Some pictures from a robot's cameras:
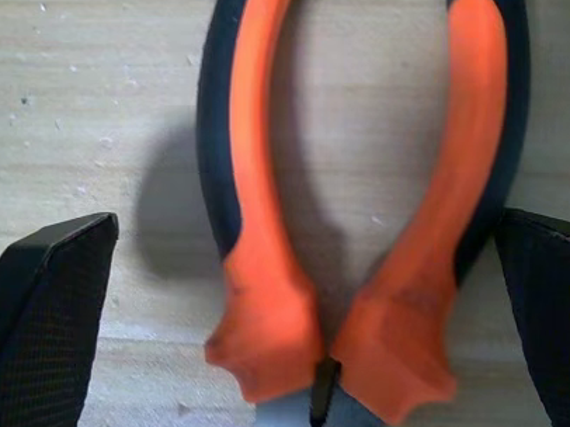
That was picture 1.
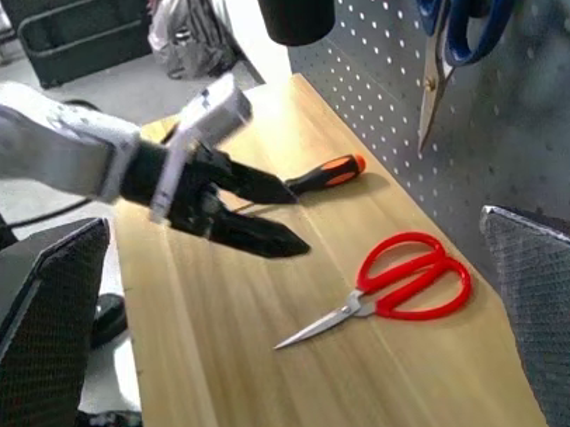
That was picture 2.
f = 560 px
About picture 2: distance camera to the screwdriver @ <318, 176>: 0.571m
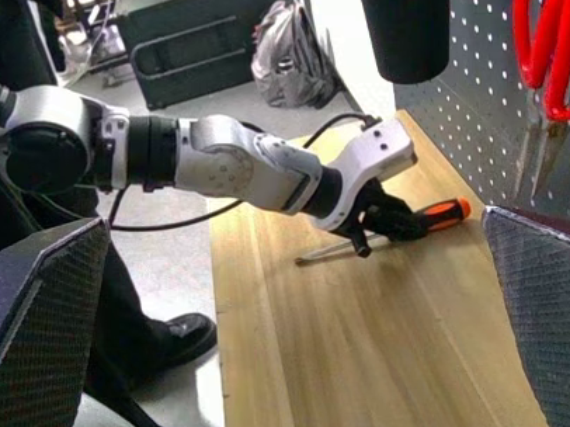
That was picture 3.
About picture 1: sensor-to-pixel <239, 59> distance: 0.099m
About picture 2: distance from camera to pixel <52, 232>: 0.089m
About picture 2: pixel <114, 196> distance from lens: 0.371m
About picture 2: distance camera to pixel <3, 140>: 0.336m
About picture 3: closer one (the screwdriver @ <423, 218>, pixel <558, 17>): pixel <558, 17>
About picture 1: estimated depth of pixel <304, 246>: 0.110m
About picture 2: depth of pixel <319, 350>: 0.431m
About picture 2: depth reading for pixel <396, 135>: 0.539m
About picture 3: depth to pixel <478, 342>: 0.446m
